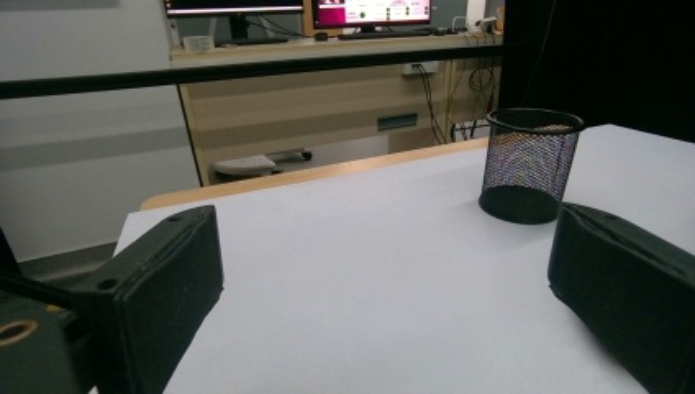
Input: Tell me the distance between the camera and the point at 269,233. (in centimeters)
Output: 36.2
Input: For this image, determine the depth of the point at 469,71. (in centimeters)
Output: 170.5
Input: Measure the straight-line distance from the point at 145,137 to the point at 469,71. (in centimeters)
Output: 144.1
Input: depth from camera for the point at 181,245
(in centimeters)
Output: 7.5
